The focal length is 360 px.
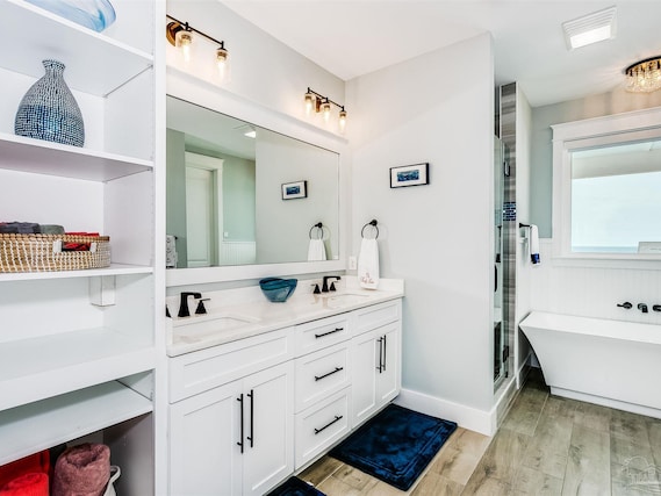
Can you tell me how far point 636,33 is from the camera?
2437 millimetres

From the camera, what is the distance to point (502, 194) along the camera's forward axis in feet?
9.97

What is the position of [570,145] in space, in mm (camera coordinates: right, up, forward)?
(2286, 976, 3568)

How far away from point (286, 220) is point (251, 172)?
43 cm

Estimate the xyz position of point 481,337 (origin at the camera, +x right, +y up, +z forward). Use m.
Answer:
(1.01, -0.60, 2.48)

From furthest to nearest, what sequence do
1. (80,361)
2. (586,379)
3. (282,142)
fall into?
(586,379), (282,142), (80,361)

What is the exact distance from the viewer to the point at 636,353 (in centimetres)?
269

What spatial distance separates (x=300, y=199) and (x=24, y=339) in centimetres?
178

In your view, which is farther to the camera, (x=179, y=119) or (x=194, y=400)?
(x=179, y=119)

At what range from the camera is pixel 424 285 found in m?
2.70

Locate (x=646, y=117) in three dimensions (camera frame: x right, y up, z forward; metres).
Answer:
(2.68, 1.11, 3.21)

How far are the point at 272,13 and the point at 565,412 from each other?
3.43 m

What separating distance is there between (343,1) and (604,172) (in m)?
3.01

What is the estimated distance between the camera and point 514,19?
226 centimetres

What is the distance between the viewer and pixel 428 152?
2.65 m

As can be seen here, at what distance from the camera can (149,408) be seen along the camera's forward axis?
1.25 metres

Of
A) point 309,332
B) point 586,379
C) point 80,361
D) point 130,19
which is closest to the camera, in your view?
point 80,361

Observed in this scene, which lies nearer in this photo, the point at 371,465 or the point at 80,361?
the point at 80,361

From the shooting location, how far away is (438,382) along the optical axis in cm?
265

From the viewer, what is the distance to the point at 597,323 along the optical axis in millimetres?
3375

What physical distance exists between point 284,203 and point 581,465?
2379 mm

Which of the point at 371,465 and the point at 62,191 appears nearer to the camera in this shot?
the point at 62,191

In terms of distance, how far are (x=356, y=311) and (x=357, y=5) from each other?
1.80 m
